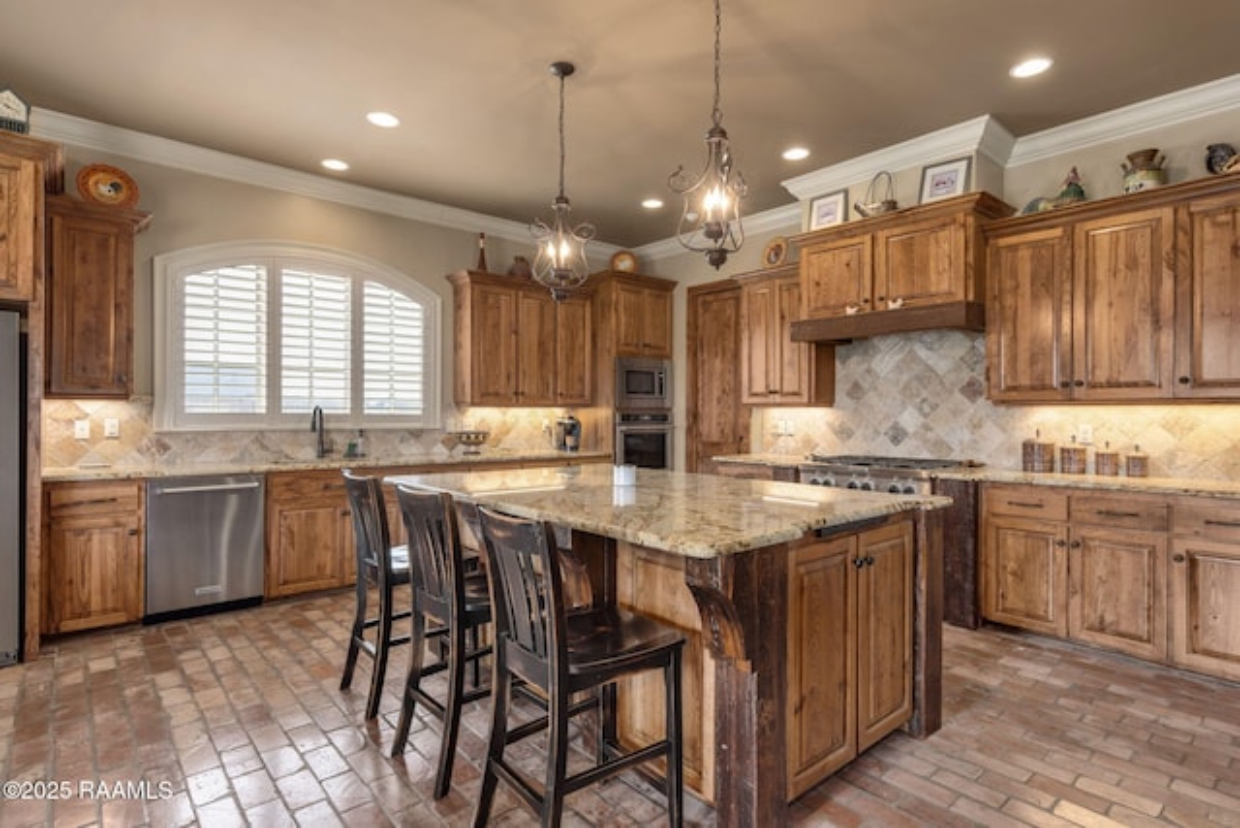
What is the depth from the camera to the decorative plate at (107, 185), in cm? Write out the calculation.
Edges: (76, 179), (138, 190)
True span parallel to the image plane ≈ 38.3 cm
Apparent span = sqrt((138 - 76)^2 + (190 - 179)^2) = 63 px
Focal length ≈ 650 px
Depth = focal length * true span / apparent span = 650 * 38.3 / 63 = 395.2 cm
